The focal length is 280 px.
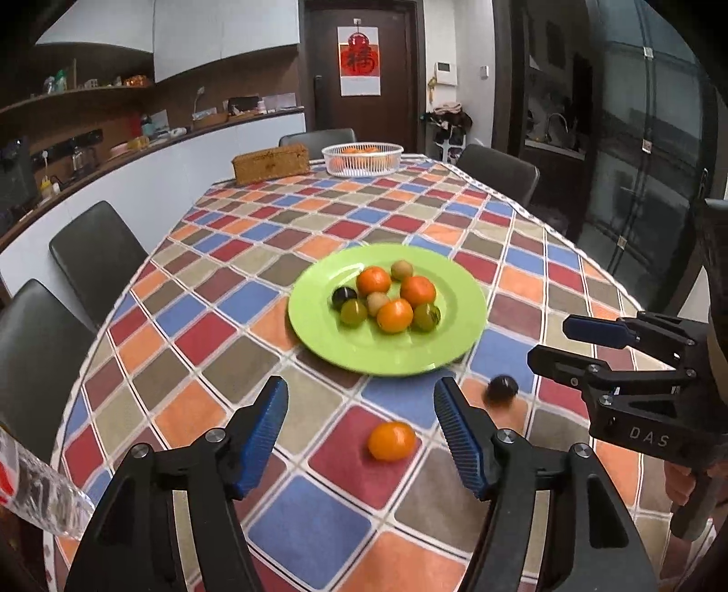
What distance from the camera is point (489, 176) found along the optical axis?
0.69 metres

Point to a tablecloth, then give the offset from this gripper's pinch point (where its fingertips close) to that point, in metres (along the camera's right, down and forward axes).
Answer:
[191,336], offset (-0.204, -0.002, 0.162)

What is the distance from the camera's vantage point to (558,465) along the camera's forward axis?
0.06 metres

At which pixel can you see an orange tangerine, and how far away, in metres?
[391,441], 0.177 metres

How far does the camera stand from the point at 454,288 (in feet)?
1.04

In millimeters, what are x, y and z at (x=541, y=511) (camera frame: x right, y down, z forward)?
(136, 152, 136)

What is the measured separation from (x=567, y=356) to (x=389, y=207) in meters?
0.50

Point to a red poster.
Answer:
(359, 57)

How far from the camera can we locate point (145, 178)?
3.284 feet

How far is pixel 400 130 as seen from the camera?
2059 millimetres

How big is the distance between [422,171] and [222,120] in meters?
1.56

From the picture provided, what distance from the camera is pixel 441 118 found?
5.519 feet

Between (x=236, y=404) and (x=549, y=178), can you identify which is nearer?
(x=236, y=404)

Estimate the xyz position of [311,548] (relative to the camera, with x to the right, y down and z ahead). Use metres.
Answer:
(-0.033, 0.161, 0.136)

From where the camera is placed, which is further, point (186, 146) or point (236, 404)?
point (186, 146)

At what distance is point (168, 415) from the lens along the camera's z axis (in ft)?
0.69

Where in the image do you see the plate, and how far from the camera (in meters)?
[460,314], 0.284 meters

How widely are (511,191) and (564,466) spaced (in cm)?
74.1

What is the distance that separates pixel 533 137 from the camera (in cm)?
182.2

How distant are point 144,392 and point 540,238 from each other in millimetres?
674

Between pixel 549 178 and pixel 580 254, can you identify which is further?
pixel 549 178
